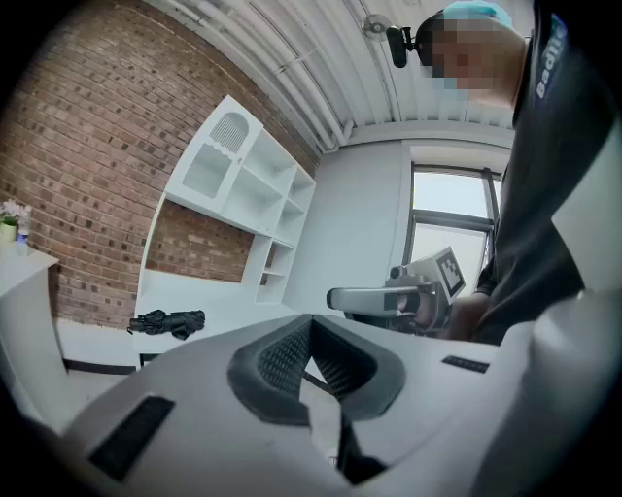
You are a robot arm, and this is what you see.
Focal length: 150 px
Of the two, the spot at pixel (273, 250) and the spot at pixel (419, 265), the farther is the spot at pixel (273, 250).
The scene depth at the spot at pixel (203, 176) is fifty-nine centimetres.
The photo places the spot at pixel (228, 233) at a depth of one hundred four centimetres.
